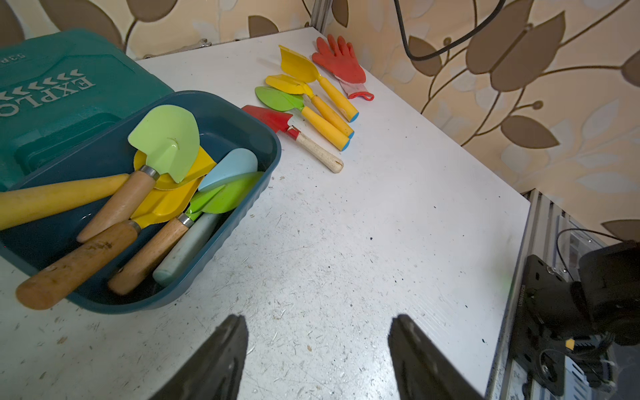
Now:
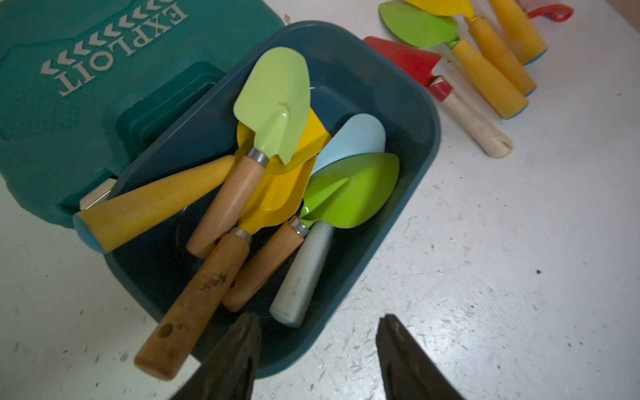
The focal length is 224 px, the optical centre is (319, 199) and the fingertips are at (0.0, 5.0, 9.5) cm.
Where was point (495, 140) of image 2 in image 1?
[331, 160]
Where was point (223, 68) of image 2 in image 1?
[122, 117]
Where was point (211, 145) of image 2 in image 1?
[108, 168]
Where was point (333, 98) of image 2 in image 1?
[218, 140]
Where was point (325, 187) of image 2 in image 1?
[207, 192]
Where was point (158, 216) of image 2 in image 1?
[52, 207]
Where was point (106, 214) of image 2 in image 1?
[1, 198]
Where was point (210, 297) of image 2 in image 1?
[95, 254]
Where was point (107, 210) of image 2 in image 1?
[3, 195]
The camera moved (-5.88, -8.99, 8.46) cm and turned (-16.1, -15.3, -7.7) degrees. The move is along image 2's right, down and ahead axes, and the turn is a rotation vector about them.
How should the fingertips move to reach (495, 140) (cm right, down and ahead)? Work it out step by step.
In image 1: (331, 160)
Lens distortion: small
With the camera's turn undone = (331, 160) rotated by (16.1, 15.3, 7.7) degrees = (409, 92)
Shift in x = 409 − 495 = -86 px
Pixels from centre = 409 − 319 = 90 px
Depth = (focal length × move right − pixels from centre × move ahead) / shift = (224 × (-5.88) − 90 × 8.46) / (-86) = (-1317.12 − 761.4) / (-86) = -2078.52 / (-86) = 24.2 cm
Right of the camera ≈ 19.1 cm
Down from the camera ≈ -6.0 cm
Offset = (right, down, depth) − fingertips = (19.1, -6.0, 24.2) − (0.0, 5.0, 9.5) = (19.1, -11.0, 14.7) cm
Would the fingertips close on that exact spot? no
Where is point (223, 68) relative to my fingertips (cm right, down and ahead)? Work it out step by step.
In image 1: (122, 117)
Lens distortion: small
With the camera's turn undone = (122, 117) rotated by (16.1, 15.3, 7.7) degrees = (204, 36)
Shift in y = 36 − 68 = -32 px
Pixels from centre = 36 − 199 = -163 px
Depth = (focal length × move down − pixels from centre × move ahead) / shift = (224 × (-8.99) − (-163) × 8.46) / (-32) = (-2013.76 − (-1378.98)) / (-32) = -634.78 / (-32) = 19.8 cm
Right of the camera ≈ -8.5 cm
Down from the camera ≈ -10.9 cm
Offset = (right, down, depth) − fingertips = (-8.5, -10.9, 19.8) − (0.0, 5.0, 9.5) = (-8.5, -15.9, 10.3) cm
Would the fingertips close on that exact spot? no
